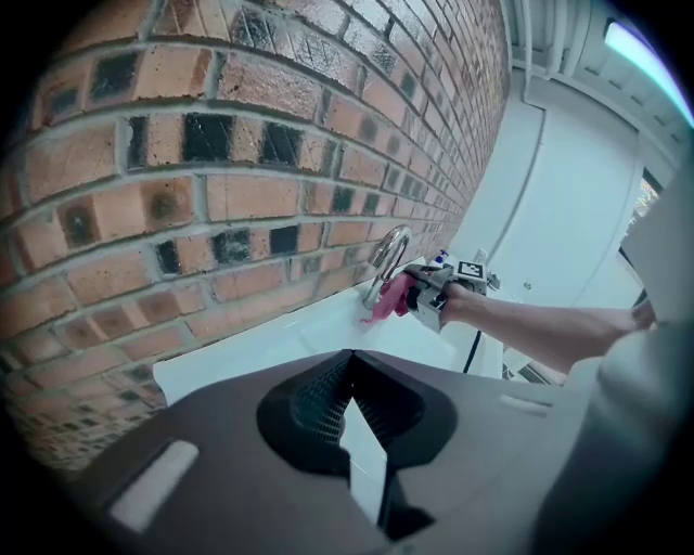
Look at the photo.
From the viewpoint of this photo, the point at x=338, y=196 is 245 millimetres away.
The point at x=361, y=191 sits 271 millimetres from the camera.
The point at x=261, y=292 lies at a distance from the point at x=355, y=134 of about 278 millimetres.
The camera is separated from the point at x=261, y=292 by 246 millimetres.
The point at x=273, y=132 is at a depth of 130 millimetres.
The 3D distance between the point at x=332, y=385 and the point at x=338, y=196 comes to 249 millimetres.
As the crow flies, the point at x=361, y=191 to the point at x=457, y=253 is 1326 millimetres.
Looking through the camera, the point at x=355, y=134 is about 192 millimetres away.
